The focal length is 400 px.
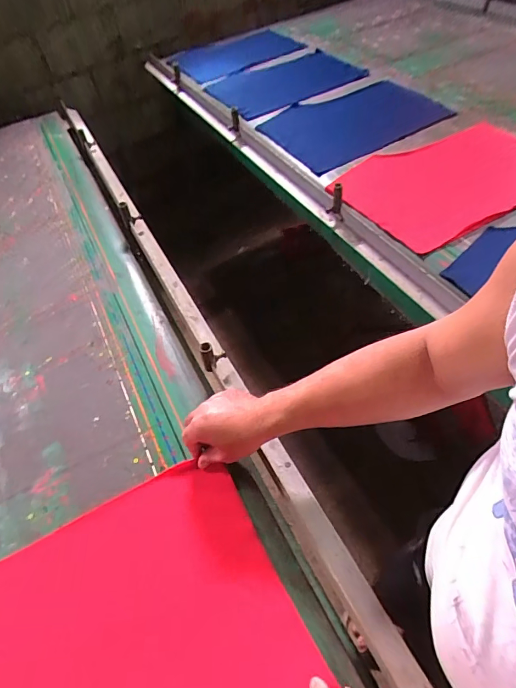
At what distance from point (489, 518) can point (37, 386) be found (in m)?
0.714

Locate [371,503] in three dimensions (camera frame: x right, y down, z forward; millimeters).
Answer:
(383, 535, 1368)

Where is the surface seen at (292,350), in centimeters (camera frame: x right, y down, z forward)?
(19.8, 3.4, 232.8)

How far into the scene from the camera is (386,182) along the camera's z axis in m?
1.001

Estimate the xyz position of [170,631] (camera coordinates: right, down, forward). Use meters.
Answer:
(-0.107, 0.354, 0.506)

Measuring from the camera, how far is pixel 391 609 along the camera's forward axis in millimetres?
642

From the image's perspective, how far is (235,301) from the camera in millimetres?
2046

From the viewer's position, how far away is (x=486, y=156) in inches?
39.25

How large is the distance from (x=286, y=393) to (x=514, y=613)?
0.306 meters

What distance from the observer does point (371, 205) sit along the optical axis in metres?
0.968

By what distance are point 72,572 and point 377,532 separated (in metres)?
1.049

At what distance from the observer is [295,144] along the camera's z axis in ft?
3.647

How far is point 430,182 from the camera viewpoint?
3.223ft

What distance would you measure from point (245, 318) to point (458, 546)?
1.784 meters

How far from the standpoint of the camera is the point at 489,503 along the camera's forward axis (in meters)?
0.358

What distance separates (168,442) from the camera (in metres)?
0.633

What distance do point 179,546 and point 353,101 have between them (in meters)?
1.343

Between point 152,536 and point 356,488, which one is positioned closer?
point 152,536

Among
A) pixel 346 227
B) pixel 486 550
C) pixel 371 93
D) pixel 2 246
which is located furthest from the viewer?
pixel 371 93

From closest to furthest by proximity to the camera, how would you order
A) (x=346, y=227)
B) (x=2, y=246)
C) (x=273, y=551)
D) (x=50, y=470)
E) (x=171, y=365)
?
(x=273, y=551), (x=50, y=470), (x=171, y=365), (x=346, y=227), (x=2, y=246)

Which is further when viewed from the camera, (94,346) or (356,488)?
(356,488)

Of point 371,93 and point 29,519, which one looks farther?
point 371,93

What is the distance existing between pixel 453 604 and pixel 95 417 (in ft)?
1.824
